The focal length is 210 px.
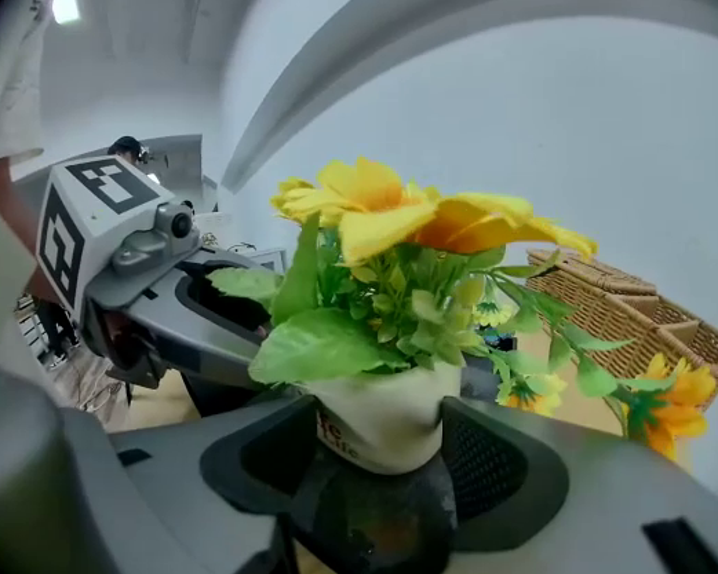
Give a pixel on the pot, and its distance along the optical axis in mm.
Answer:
[381, 423], 82 mm

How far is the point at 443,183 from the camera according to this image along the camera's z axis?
0.425 m

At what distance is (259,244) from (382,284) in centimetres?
194.1

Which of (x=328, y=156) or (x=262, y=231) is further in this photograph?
(x=262, y=231)

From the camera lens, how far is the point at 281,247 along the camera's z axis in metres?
1.320

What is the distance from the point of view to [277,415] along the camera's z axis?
0.222ft

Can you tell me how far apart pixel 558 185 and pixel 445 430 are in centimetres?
42.7

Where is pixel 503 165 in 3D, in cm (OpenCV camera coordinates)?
(27.1, -23.7, 31.4)

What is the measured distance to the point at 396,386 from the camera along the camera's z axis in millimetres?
79

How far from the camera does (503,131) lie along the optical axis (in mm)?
288

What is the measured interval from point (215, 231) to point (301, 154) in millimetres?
710

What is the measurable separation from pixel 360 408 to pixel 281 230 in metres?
1.321

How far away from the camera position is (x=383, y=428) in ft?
0.270

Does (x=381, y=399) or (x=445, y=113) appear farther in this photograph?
(x=445, y=113)

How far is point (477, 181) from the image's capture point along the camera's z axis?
0.364 meters

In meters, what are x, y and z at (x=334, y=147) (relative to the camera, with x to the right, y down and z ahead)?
(-0.095, -0.494, 0.667)

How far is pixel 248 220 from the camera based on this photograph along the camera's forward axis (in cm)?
188.1

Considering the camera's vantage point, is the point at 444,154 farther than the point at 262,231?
No
